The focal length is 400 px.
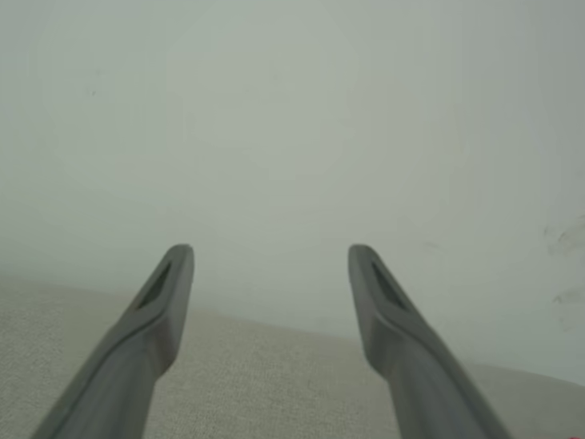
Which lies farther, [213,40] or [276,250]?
[276,250]

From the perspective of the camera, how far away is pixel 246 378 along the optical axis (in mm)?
360

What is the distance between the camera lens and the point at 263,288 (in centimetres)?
65.5

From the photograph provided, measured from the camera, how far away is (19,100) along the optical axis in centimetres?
64.0

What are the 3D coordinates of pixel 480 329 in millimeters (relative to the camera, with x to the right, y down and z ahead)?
(290, 171, 618)

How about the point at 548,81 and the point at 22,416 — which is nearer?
the point at 22,416

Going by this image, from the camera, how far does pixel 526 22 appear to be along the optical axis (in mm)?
507

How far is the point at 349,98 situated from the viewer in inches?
22.12

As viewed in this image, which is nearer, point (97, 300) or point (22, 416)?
point (22, 416)

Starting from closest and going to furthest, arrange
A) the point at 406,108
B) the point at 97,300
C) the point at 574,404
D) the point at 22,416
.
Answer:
the point at 22,416 → the point at 574,404 → the point at 97,300 → the point at 406,108

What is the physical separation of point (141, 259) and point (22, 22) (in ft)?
1.413

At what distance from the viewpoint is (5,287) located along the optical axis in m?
0.488

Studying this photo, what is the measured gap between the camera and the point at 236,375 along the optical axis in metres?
0.363

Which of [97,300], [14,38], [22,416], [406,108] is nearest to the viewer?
[22,416]

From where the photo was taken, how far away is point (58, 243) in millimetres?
697

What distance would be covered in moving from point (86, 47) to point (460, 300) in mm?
700

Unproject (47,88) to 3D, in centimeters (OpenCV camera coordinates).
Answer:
(-40.7, -21.8, 62.6)

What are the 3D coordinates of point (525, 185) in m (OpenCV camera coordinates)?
(0.318, -0.046, 0.557)

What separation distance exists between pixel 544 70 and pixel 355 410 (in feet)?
1.566

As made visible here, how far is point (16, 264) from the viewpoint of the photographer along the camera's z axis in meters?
0.729

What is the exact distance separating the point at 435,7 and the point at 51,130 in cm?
61.8

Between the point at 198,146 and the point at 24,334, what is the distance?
1.156 ft

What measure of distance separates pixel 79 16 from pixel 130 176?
10.02 inches
